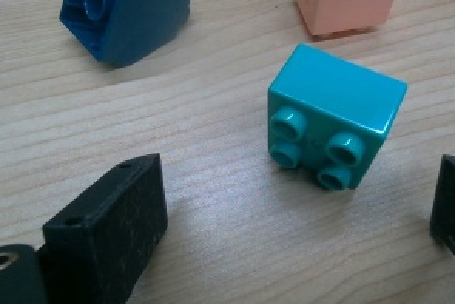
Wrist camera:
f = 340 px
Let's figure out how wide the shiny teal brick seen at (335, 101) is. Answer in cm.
Approximately 3.1 cm.
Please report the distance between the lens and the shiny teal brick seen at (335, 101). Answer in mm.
Approximately 85 mm.
